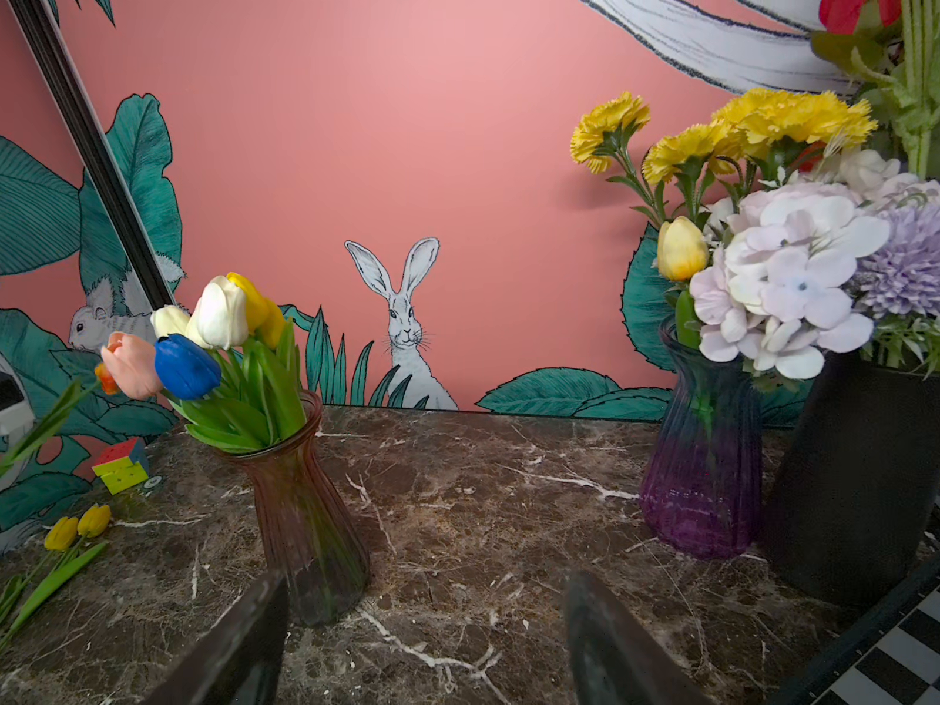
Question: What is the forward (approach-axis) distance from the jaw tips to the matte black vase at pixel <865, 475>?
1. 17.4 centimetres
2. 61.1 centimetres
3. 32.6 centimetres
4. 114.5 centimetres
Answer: 1

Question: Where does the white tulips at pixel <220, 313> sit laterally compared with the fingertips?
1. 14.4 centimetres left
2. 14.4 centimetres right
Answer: 1

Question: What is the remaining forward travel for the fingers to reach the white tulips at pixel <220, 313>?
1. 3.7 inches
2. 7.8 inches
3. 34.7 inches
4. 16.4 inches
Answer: 2

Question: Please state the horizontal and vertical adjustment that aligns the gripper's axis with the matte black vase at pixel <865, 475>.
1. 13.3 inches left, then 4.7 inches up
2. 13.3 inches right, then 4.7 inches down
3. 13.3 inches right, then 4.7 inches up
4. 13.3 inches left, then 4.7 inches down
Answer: 2

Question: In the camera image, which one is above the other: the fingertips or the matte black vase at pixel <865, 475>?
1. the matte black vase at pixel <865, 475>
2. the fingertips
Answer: 1

